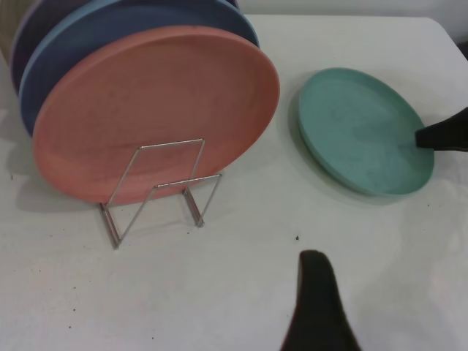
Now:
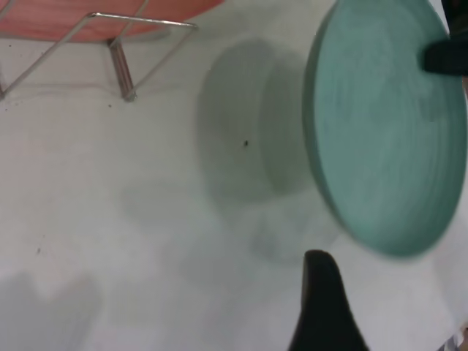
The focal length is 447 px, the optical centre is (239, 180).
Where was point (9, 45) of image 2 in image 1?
[121, 209]
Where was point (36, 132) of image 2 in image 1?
[142, 260]
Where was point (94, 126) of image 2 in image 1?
[179, 248]
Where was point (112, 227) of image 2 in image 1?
[199, 317]
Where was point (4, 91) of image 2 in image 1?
[120, 238]
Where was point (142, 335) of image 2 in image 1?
out of view
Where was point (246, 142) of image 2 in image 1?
[297, 237]
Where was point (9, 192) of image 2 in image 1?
[129, 302]
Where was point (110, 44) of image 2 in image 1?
[183, 193]
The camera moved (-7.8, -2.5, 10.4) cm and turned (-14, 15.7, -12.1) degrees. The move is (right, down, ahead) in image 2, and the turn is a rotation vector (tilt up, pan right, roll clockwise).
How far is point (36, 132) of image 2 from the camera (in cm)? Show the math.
Same point in image 1: (142, 260)
Lens distortion: small
Without the rotation = (142, 260) rotated by (14, -15.7, 12.1) degrees = (-1, 114)
Parallax in x = -1 - 36 = -37 px
Pixels from centre = -1 - 239 = -240 px
Depth = (focal length * move right - pixels from centre * move ahead) / parallax = (447 * (-7.8) - (-240) * 10.4) / (-37) = (-3486.6 - (-2496)) / (-37) = -990.6 / (-37) = 26.8 cm
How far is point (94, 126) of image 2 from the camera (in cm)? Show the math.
Same point in image 1: (179, 248)
Lens distortion: small
Without the rotation = (179, 248) rotated by (14, -15.7, 12.1) degrees = (45, 110)
Parallax in x = 45 - 94 = -49 px
Pixels from centre = 45 - 239 = -194 px
Depth = (focal length * move right - pixels from centre * move ahead) / parallax = (447 * (-7.8) - (-194) * 10.4) / (-49) = (-3486.6 - (-2017.6)) / (-49) = -1469 / (-49) = 30.0 cm
